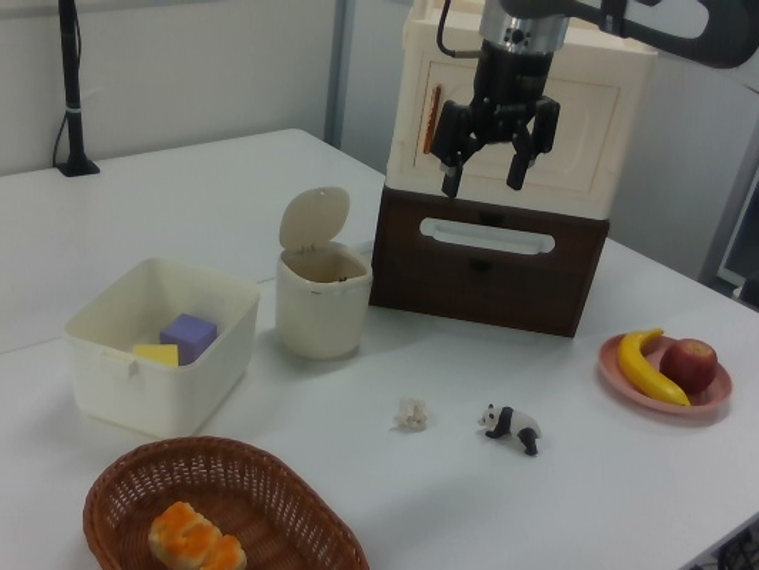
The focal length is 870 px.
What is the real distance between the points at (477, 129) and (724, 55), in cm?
33.2
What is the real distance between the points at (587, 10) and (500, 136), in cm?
26.1
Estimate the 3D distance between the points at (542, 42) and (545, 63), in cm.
3.1
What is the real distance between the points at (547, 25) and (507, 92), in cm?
7.5
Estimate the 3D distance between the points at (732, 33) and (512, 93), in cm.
29.6
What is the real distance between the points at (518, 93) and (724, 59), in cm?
28.4
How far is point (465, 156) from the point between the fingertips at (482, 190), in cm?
6.8
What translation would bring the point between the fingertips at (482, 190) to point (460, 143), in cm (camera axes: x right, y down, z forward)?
-3.3, -4.4, -4.3
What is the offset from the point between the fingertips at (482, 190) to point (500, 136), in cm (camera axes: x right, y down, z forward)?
0.9, -5.1, -4.9
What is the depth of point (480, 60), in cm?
91.5
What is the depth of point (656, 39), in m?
0.662
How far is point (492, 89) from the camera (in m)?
0.907
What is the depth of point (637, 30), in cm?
67.2
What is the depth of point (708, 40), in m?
0.634
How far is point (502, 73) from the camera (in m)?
0.893
